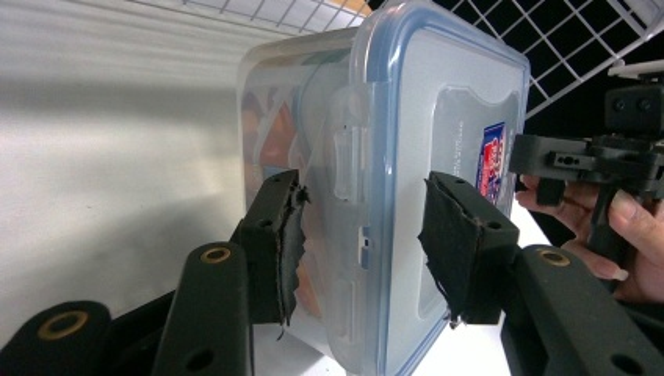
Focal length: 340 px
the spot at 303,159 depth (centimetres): 11
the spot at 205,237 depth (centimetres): 14
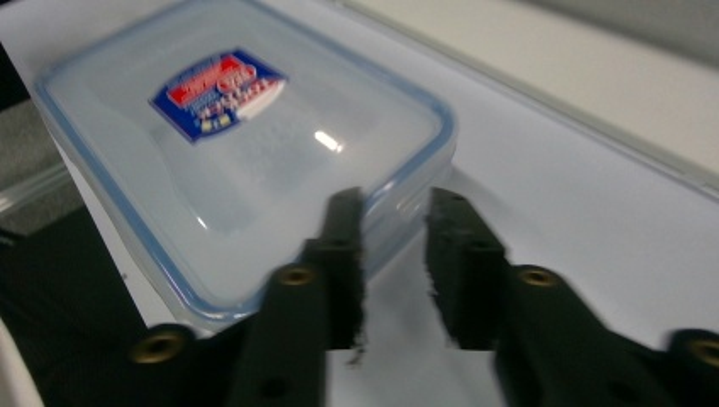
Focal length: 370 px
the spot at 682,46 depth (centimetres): 23
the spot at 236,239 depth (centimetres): 13
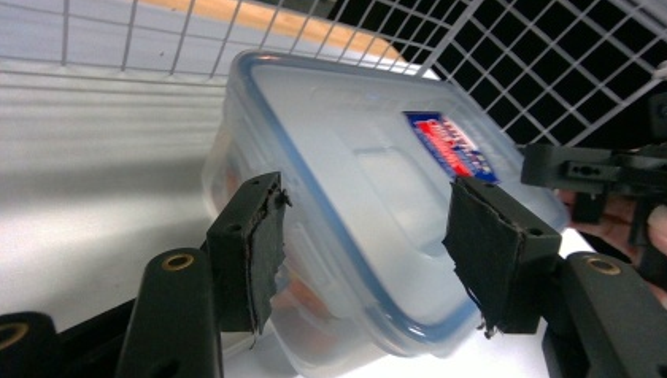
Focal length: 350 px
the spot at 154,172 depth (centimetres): 16
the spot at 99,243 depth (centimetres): 13
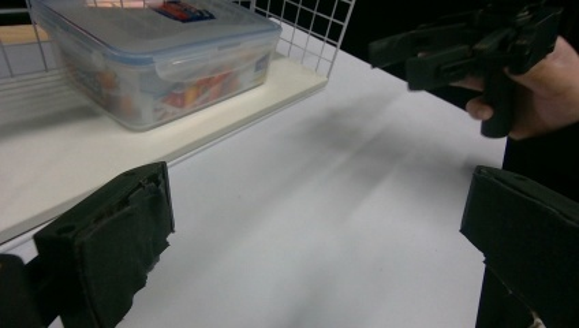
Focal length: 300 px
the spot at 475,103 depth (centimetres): 27
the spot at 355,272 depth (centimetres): 21
